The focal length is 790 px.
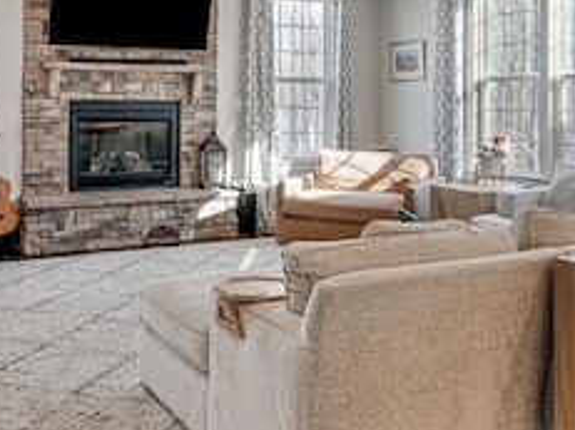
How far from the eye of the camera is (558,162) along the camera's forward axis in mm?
5707

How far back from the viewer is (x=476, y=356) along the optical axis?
2.34m

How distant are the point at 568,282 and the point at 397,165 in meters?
4.51

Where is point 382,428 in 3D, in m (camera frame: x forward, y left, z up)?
(2.25, -0.27, -0.58)

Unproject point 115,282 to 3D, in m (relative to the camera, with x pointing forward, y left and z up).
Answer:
(5.53, 1.11, -0.42)

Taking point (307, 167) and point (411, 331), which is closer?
point (411, 331)

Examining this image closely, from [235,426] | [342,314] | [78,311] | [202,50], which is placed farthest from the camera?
[202,50]

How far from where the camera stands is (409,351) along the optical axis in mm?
2240

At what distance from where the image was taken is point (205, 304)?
119 inches

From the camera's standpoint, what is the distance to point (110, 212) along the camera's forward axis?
21.7ft

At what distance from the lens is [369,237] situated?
2410 mm

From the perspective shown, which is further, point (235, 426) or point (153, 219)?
point (153, 219)

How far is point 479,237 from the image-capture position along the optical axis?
2.43m

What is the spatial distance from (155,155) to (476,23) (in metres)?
3.10

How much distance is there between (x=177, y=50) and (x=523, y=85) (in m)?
3.09

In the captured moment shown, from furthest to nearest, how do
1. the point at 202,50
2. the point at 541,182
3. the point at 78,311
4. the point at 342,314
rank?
the point at 202,50 → the point at 541,182 → the point at 78,311 → the point at 342,314

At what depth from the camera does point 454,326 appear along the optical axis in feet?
7.50

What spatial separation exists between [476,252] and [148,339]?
1566 millimetres

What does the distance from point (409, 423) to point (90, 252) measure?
4671mm

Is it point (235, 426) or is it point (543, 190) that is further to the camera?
point (543, 190)

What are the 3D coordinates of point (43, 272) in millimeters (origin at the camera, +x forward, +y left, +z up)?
(5858, 1671, -367)

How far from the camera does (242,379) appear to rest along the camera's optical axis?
8.32 feet

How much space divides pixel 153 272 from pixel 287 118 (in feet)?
8.55
